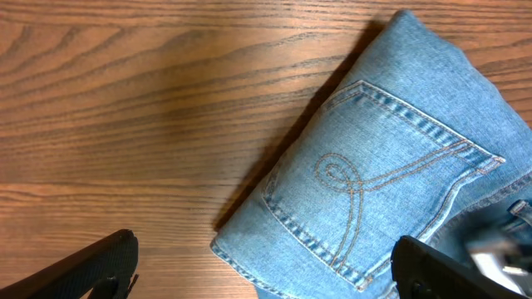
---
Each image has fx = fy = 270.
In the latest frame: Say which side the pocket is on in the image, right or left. Right
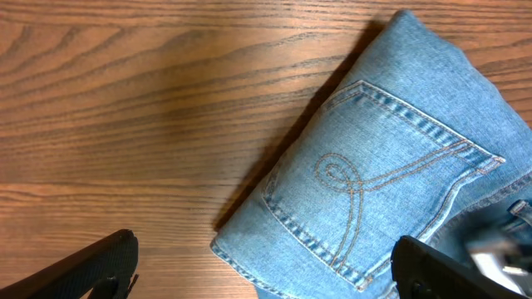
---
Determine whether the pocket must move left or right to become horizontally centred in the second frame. Left
